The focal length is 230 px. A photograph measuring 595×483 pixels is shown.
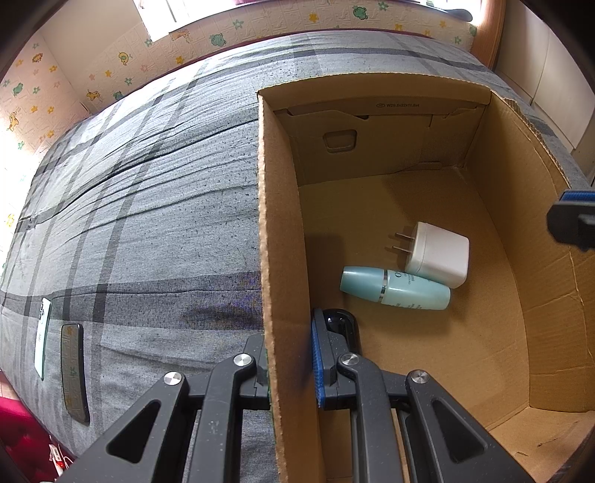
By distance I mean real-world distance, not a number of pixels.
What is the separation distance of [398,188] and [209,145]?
10.73 inches

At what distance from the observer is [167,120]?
0.389 metres

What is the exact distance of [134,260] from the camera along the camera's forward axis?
23.9 cm

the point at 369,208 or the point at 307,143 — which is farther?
the point at 369,208

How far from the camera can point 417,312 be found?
0.162 m

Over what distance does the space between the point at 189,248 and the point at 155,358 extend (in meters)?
0.122

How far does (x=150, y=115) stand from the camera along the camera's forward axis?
0.427m

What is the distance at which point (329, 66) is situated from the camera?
14.33 inches

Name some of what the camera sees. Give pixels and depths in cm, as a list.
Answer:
- white plug charger [435,256]: 14.9 cm
- open cardboard box [283,223]: 10.7 cm
- teal bottle [396,288]: 15.1 cm

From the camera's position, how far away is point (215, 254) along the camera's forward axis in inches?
8.63

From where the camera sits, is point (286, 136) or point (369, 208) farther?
point (369, 208)

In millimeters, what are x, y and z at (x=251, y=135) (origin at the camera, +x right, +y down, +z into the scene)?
(-59, -173, 291)

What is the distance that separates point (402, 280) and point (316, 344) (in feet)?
0.308

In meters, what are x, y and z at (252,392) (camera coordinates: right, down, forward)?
(-0.014, 0.047, 0.069)

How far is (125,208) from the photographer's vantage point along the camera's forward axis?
0.939 feet

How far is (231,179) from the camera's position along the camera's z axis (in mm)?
261

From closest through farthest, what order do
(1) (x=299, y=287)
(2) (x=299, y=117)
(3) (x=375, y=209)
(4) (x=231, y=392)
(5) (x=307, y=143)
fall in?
(4) (x=231, y=392), (1) (x=299, y=287), (2) (x=299, y=117), (5) (x=307, y=143), (3) (x=375, y=209)

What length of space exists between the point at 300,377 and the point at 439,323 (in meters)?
0.135
